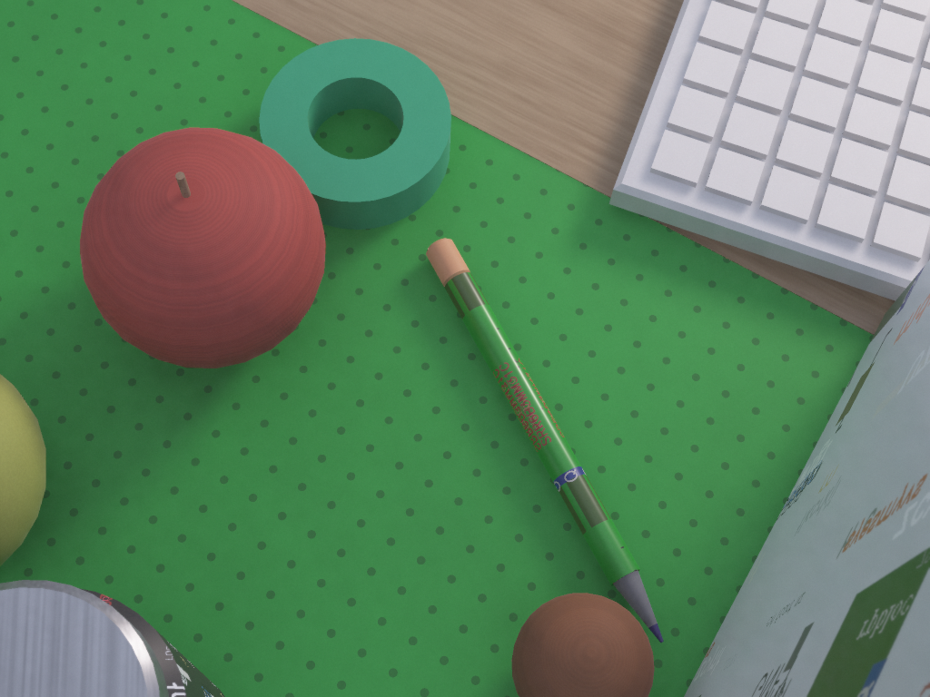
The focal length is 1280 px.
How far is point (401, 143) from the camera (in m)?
0.42
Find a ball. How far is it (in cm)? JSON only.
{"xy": [582, 651], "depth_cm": 34.0}
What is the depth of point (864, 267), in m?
0.42
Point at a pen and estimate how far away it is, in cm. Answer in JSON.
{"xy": [542, 429], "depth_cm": 39.5}
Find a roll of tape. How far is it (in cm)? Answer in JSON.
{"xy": [368, 87], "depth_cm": 43.6}
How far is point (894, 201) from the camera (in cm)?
42.5
